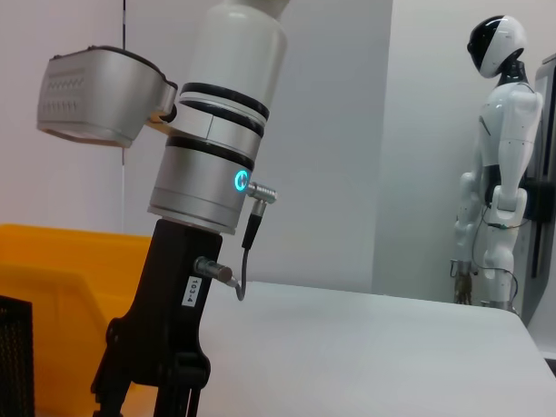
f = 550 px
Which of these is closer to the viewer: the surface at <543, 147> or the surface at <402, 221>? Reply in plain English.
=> The surface at <543, 147>, it seems.
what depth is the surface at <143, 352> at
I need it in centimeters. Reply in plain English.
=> Its depth is about 32 cm.
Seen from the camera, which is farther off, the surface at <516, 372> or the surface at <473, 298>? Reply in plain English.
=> The surface at <473, 298>.
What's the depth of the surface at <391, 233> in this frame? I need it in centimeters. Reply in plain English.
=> Around 233 cm.
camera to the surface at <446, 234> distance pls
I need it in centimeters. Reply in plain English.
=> I'd estimate 228 cm.
